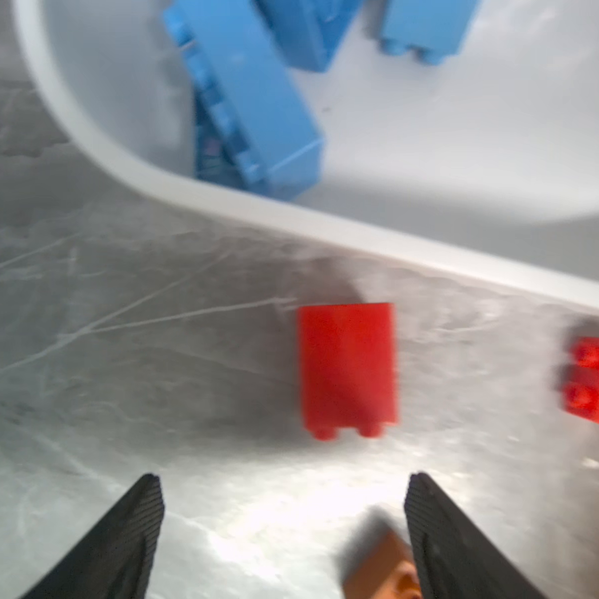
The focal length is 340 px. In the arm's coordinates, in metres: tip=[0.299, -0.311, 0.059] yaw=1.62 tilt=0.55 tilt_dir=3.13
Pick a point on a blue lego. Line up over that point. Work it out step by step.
Blue lego: pixel (272, 140)
Going straight down, the gripper lands at: (283, 442)
Error right in the picture ~ -0.003 m
Error up in the picture ~ 0.093 m
Picture right, in the arm's axes = (cos(yaw), sin(yaw)) = (cos(1.62), sin(1.62)) = (-0.049, 0.999)
Picture up, in the arm's axes = (-sin(yaw), cos(yaw)) = (-0.999, -0.049)
Move = error right * picture right + error up * picture up = -0.003 * (-0.049, 0.999) + 0.093 * (-0.999, -0.049) = (-0.093, -0.008) m
New position = tip + move = (0.299, -0.311) + (-0.093, -0.008) = (0.206, -0.319) m
Distance to move = sqrt((-0.093)**2 + (-0.008)**2) = 0.093 m
Lined up before the move (within 0.02 m)? 0.093 >= 0.02, so no
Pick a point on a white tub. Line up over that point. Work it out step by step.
White tub: pixel (571, 165)
Going straight down, the gripper lands at: (283, 442)
Error right in the picture ~ 0.125 m
Error up in the picture ~ 0.108 m
Picture right, in the arm's axes = (cos(yaw), sin(yaw)) = (cos(1.62), sin(1.62)) = (-0.049, 0.999)
Picture up, in the arm's axes = (-sin(yaw), cos(yaw)) = (-0.999, -0.049)
Move = error right * picture right + error up * picture up = 0.125 * (-0.049, 0.999) + 0.108 * (-0.999, -0.049) = (-0.114, 0.120) m
New position = tip + move = (0.299, -0.311) + (-0.114, 0.120) = (0.185, -0.191) m
Distance to move = sqrt((-0.114)**2 + 0.120**2) = 0.166 m
Lined up before the move (within 0.02 m)? 0.166 >= 0.02, so no
